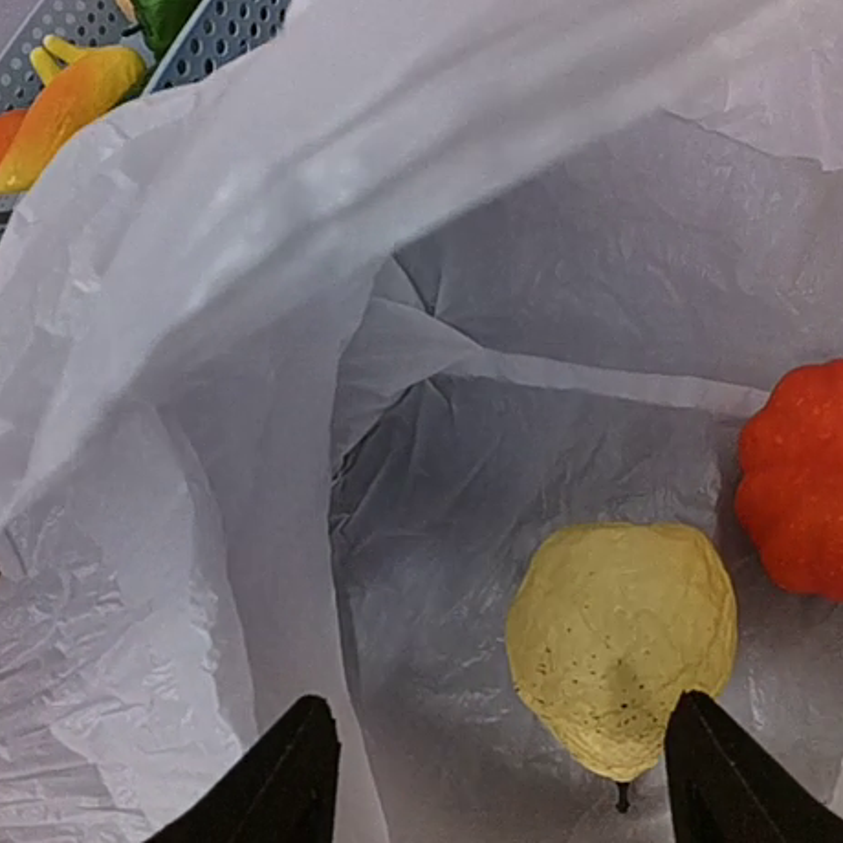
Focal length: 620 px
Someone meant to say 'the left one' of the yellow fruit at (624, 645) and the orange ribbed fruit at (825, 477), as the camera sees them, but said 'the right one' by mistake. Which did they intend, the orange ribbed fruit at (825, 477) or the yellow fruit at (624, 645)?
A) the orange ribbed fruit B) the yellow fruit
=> B
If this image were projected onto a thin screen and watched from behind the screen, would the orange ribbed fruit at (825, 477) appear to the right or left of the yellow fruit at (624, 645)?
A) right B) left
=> B
